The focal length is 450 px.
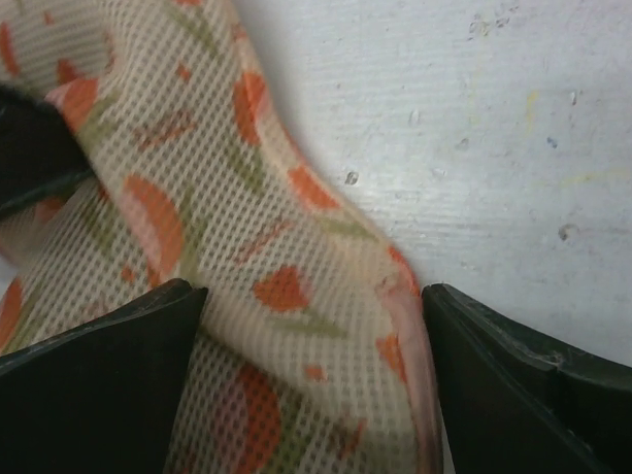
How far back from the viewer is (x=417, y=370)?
0.126 meters

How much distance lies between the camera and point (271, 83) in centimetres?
19.2

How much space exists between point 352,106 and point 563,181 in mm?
82

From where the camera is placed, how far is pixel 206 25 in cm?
15.9

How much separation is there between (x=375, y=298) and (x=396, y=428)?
37mm

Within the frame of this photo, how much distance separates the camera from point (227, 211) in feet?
0.502

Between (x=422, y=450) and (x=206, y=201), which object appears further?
(x=206, y=201)

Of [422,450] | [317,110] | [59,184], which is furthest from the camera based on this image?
[317,110]

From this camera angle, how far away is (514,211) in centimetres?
15.4

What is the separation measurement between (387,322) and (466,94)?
0.091 m

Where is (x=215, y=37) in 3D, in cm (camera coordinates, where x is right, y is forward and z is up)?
(-3.6, 16.0, 7.2)

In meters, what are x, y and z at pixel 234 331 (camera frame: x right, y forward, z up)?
(-0.025, 0.137, -0.029)

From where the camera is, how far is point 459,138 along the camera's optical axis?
6.43 inches

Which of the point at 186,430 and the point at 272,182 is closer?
the point at 186,430

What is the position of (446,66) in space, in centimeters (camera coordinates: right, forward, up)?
(4.9, 16.8, 6.4)

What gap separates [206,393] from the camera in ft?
0.451

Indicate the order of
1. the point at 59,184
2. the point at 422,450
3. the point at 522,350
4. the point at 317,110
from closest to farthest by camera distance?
the point at 522,350 < the point at 422,450 < the point at 59,184 < the point at 317,110

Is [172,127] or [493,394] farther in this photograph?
[172,127]

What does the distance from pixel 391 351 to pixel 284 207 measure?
0.061m

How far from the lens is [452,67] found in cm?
16.7

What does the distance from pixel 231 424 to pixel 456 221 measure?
0.333 feet

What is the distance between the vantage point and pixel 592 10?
0.153 meters

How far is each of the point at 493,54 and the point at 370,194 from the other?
0.068 meters
